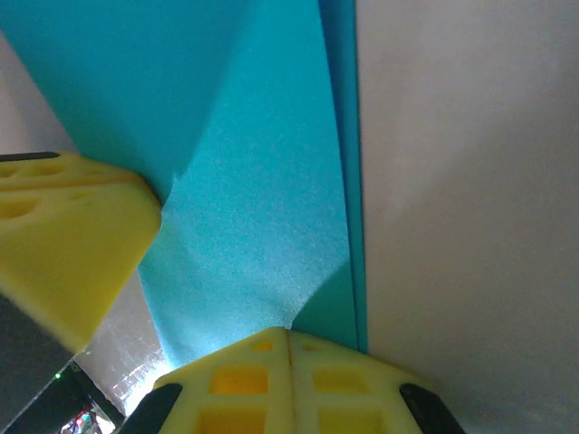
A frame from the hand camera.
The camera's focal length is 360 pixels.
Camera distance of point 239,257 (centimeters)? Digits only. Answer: 9.1
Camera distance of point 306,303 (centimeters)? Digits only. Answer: 8.1
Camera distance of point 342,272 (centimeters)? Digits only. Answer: 6.9
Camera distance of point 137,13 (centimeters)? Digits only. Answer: 7.1
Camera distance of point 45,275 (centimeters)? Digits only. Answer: 7.8
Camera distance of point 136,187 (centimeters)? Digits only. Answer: 9.6
